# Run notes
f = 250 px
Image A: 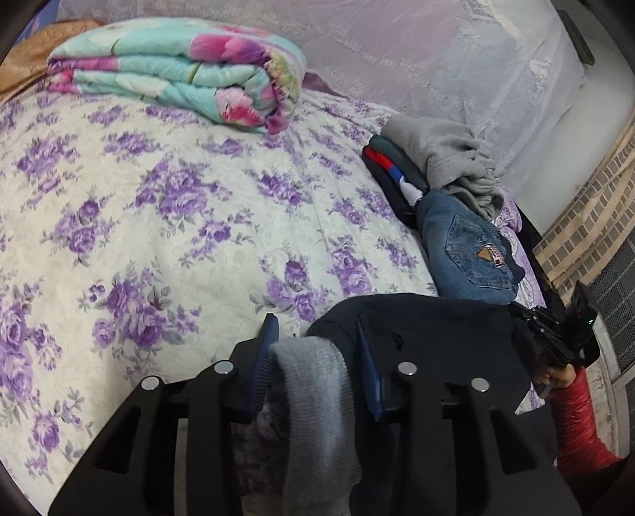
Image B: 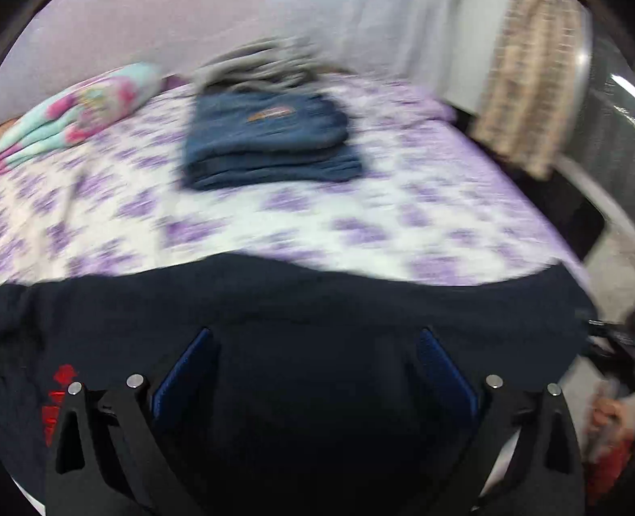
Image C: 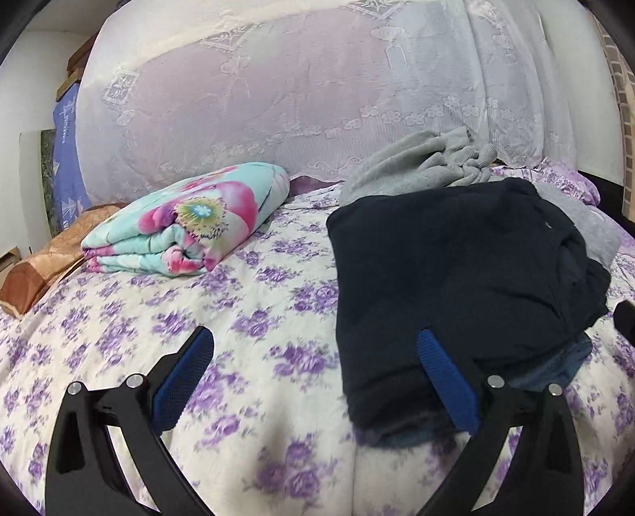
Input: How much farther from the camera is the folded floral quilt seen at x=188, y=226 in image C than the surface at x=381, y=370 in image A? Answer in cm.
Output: 25.1 centimetres.
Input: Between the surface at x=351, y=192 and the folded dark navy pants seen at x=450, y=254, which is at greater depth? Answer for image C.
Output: The surface at x=351, y=192.
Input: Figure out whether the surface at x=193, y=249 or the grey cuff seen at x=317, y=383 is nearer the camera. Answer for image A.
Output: The grey cuff seen at x=317, y=383.
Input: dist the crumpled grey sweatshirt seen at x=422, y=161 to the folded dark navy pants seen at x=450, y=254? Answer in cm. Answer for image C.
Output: 17.9 centimetres.
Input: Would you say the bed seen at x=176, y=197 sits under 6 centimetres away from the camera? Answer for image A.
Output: No.
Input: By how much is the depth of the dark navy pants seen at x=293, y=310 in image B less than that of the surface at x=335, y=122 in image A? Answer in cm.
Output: 38.5 centimetres.
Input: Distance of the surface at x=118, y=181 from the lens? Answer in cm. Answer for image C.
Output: 68.9 centimetres.
